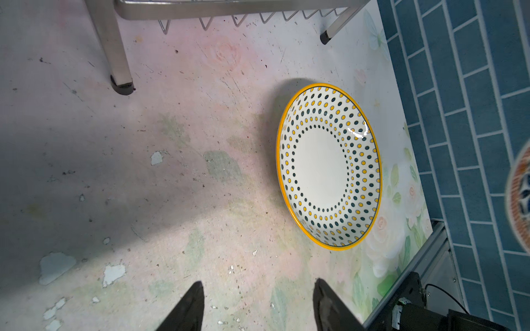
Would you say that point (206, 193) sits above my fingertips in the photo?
Yes.
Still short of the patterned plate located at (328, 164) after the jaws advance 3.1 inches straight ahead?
yes
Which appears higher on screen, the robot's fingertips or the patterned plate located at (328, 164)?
In the image, the patterned plate located at (328, 164) appears higher than the robot's fingertips.
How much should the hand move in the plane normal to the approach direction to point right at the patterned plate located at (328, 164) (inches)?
Shift 4.0 inches right and 0.8 inches down.
